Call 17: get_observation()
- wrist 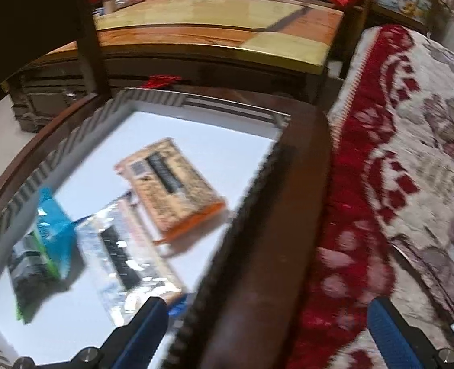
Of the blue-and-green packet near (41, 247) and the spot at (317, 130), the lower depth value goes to the blue-and-green packet near (41, 247).
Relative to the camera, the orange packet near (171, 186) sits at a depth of 22.0 centimetres.
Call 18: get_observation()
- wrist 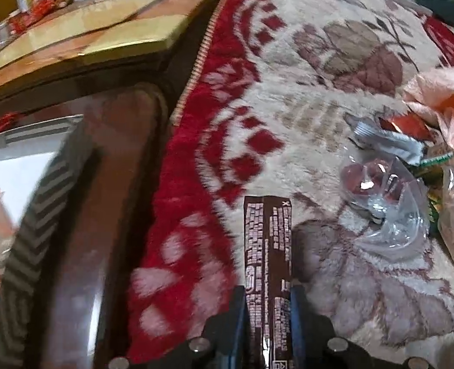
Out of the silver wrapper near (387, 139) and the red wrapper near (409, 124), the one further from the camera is the red wrapper.
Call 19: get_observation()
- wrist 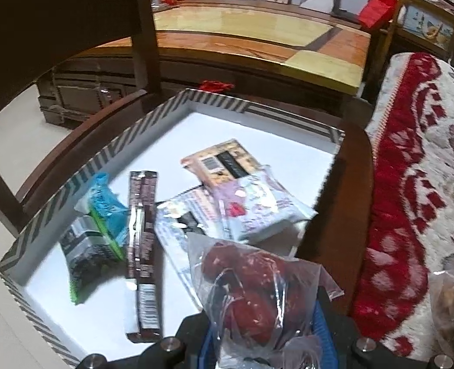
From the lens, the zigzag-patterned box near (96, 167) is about 26.4 centimetres away.
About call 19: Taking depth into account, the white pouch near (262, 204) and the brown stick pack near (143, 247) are 9.6 centimetres apart.
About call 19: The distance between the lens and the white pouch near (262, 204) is 19.5 centimetres.
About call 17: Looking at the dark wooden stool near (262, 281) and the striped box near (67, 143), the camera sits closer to the dark wooden stool.
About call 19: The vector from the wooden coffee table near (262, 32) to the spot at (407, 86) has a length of 46.4 centimetres.
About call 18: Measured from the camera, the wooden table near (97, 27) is 49.0 centimetres away.
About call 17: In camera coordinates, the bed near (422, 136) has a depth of 34.8 centimetres.
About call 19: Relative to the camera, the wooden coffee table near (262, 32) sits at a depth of 70.6 centimetres.
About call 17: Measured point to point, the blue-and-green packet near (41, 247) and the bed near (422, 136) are 52.2 centimetres apart.
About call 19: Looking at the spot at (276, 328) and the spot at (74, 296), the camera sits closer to the spot at (276, 328).
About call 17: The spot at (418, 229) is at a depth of 21.9 centimetres.
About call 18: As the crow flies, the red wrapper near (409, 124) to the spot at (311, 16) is 22.0 centimetres.
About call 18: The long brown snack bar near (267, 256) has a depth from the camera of 12.0 centimetres.
